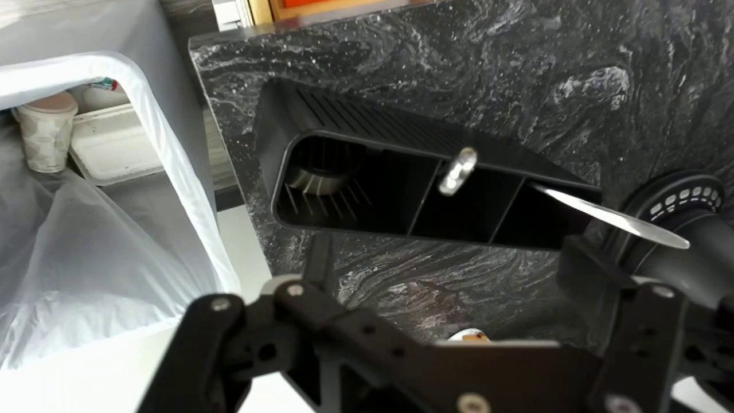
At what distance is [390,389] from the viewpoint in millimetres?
78

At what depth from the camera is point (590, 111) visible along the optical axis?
0.43m

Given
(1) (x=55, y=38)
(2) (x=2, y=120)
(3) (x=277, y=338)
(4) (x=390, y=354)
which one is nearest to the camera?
(4) (x=390, y=354)

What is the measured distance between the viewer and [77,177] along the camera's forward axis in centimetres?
79.3

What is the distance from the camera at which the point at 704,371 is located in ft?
0.38

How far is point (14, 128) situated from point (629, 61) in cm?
96.2

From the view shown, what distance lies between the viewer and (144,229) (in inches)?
28.76

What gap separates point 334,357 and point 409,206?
215mm

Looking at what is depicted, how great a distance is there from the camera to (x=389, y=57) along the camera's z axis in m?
0.33

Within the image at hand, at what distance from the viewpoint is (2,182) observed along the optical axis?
66.9 centimetres

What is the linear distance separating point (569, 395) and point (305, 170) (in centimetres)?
22.9

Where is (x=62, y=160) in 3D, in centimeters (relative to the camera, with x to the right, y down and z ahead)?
(-58.3, -9.0, 80.2)

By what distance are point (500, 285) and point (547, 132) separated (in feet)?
0.70

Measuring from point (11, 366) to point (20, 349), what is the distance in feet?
0.08

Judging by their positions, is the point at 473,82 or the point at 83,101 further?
the point at 83,101

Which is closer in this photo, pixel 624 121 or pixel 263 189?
pixel 263 189

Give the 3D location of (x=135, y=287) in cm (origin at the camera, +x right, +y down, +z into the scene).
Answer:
(-33.7, 11.4, 60.6)

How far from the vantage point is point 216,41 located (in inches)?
11.22

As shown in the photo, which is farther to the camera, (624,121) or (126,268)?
(126,268)

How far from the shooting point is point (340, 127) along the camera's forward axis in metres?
0.24

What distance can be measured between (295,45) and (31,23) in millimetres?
815

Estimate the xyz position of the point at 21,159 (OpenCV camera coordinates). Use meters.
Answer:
(-0.627, -0.088, 0.760)

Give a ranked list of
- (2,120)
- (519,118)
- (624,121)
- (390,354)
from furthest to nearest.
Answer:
(2,120) → (624,121) → (519,118) → (390,354)
